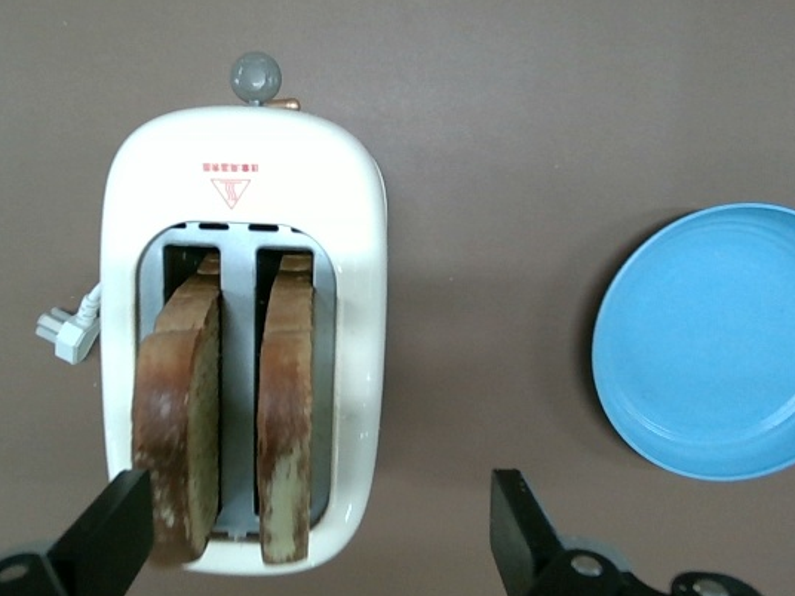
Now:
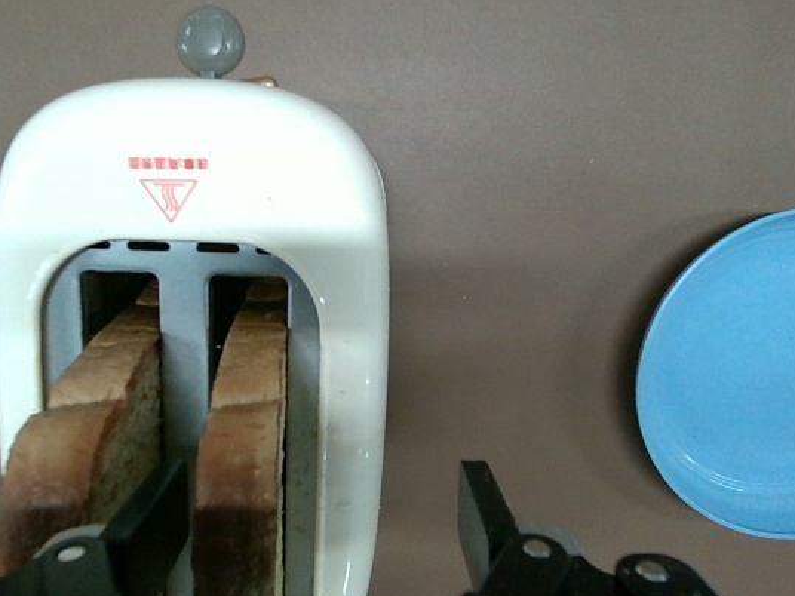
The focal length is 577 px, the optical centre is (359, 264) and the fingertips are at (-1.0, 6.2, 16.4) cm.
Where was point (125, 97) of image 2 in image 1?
[199, 120]
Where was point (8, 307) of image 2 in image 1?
[113, 268]
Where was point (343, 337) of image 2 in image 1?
[353, 296]
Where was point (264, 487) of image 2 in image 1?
[303, 376]
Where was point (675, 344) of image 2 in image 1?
[625, 319]
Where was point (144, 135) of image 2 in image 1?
[213, 147]
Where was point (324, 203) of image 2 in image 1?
[340, 197]
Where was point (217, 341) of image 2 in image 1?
[261, 297]
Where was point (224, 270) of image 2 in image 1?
[268, 244]
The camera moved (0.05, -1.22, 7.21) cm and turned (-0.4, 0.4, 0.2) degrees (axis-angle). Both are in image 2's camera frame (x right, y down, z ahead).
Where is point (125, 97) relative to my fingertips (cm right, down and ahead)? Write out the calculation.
In image 1: (199, 120)
Lens distortion: small
Without the rotation = (199, 120) rotated by (0.4, -0.4, -0.2) degrees = (194, 116)
Disparity in x = 194 − 125 = 69 px
Pixels from centre = 194 − 359 = -165 px
Depth = (focal length × move right − pixels from centre × move ahead) / disparity = (577 × 0.05 − (-165) × 7.21) / 69 = (28.85 − (-1189.65)) / 69 = 1218.5 / 69 = 17.7 cm
Right of the camera = (x − centre x) × depth / focal length = (125 − 359) × 17.7 / 577 = -7.2 cm
Down from the camera = (y − centre y) × depth / focal length = (97 − 264) × 17.7 / 577 = -5.1 cm
From the fingertips = (right, down, depth) − fingertips = (-7.2, -5.1, 17.7) − (-1.0, 6.2, 16.4) = (-6.2, -11.3, 1.3) cm
Between the fingers? no
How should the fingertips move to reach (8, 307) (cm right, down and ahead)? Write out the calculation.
In image 1: (113, 268)
Lens distortion: small
Without the rotation = (113, 268) rotated by (0.4, -0.4, -0.2) degrees = (108, 265)
Disparity in x = 108 − 8 = 100 px
Pixels from centre = 108 − 359 = -251 px
Depth = (focal length × move right − pixels from centre × move ahead) / disparity = (577 × 0.05 − (-251) × 7.21) / 100 = (28.85 − (-1809.71)) / 100 = 1838.56 / 100 = 18.4 cm
Right of the camera = (x − centre x) × depth / focal length = (8 − 359) × 18.4 / 577 = -11.2 cm
Down from the camera = (y − centre y) × depth / focal length = (307 − 264) × 18.4 / 577 = 1.4 cm
From the fingertips = (right, down, depth) − fingertips = (-11.2, 1.4, 18.4) − (-1.0, 6.2, 16.4) = (-10.2, -4.8, 2.0) cm
Between the fingers? no
